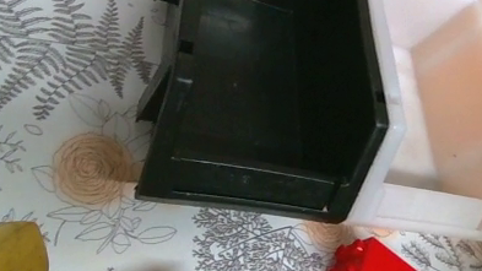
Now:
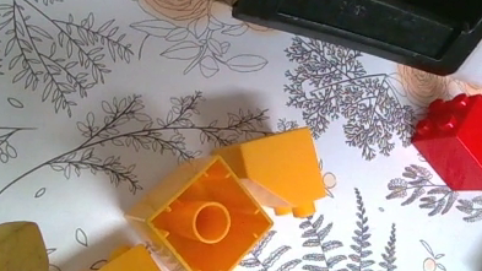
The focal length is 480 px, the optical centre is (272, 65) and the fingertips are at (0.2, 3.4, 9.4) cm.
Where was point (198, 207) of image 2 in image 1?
out of view
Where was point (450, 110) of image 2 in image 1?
[351, 255]
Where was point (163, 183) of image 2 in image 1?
out of view
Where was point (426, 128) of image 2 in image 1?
out of view
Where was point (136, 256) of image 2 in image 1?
out of view
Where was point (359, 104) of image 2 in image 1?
[267, 259]
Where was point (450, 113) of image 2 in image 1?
[351, 258]
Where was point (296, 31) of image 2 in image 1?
[193, 203]
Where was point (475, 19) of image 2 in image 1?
[350, 172]
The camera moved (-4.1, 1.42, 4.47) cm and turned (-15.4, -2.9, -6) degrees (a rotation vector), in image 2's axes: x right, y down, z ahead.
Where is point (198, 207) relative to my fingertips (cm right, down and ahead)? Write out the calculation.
Match in image 1: out of view, so can't triangulate
Depth ≈ 15.5 cm
Right of the camera = (x − centre x) × depth ÷ focal length = (198 − 272) × 15.5 ÷ 480 = -2.4 cm
Down from the camera = (y − centre y) × depth ÷ focal length = (207 − 65) × 15.5 ÷ 480 = 4.6 cm
Offset = (right, down, depth) − fingertips = (-2.4, 4.6, 15.5) − (0.2, 3.4, 9.4) = (-2.6, 1.2, 6.1) cm
If I closed now, would that point be between the fingertips? no
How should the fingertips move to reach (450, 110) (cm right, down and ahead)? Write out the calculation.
Match in image 1: (351, 255)
Lens distortion: small
Without the rotation = (351, 255) rotated by (15.4, 2.9, 6) degrees = (357, 126)
Disparity in x = 357 − 450 = -93 px
Pixels from centre = 357 − 272 = 85 px
Depth = (focal length × move right − pixels from centre × move ahead) ÷ disparity = (480 × (-4.1) − 85 × 4.47) ÷ (-93) = (-1968 − 379.95) ÷ (-93) = -2347.95 ÷ (-93) = 25.2 cm
Right of the camera = (x − centre x) × depth ÷ focal length = (450 − 272) × 25.2 ÷ 480 = 9.3 cm
Down from the camera = (y − centre y) × depth ÷ focal length = (110 − 65) × 25.2 ÷ 480 = 2.4 cm
Offset = (right, down, depth) − fingertips = (9.3, 2.4, 25.2) − (0.2, 3.4, 9.4) = (9.1, -1.0, 15.8) cm
If I closed now, would that point be between the fingertips? no
